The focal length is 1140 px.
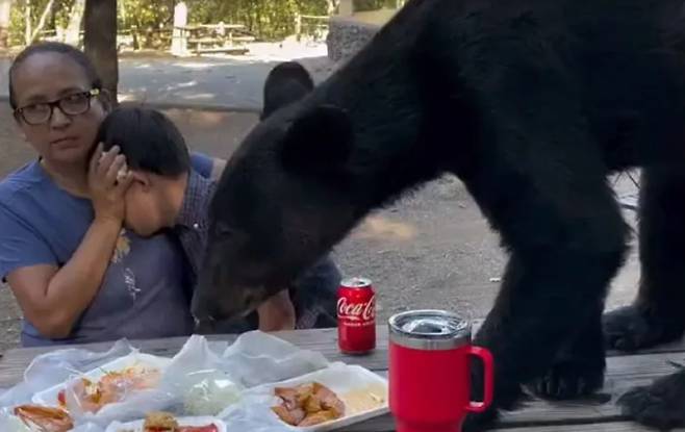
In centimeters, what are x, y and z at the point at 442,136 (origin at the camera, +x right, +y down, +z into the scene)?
(21, -17, 243)

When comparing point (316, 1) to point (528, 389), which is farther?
point (316, 1)

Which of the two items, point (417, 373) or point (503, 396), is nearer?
point (417, 373)

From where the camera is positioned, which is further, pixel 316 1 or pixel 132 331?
pixel 316 1

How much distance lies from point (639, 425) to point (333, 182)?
80 cm

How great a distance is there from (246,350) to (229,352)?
0.11ft

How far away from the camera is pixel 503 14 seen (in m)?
2.25

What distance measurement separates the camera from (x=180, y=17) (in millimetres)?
20438

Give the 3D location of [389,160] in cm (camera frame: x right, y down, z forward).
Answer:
(10, -12, 244)

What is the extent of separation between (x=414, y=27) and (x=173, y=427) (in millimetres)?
971

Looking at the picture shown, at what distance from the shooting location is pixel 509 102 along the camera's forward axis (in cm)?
216

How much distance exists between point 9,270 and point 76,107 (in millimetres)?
417

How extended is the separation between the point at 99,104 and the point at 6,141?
636 cm

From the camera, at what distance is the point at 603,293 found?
7.24ft

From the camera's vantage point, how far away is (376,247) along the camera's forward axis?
6281 mm

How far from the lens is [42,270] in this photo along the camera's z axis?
8.86ft

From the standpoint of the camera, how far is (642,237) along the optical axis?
274cm

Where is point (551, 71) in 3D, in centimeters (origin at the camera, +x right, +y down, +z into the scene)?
(40, -28, 221)

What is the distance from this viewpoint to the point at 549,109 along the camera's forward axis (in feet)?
7.09

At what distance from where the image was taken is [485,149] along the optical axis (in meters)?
2.26

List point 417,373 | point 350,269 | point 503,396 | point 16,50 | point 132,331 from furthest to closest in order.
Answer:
point 16,50 > point 350,269 > point 132,331 > point 503,396 > point 417,373

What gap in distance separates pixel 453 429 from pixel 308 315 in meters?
1.43

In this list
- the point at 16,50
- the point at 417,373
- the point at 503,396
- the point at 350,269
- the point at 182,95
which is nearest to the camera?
the point at 417,373
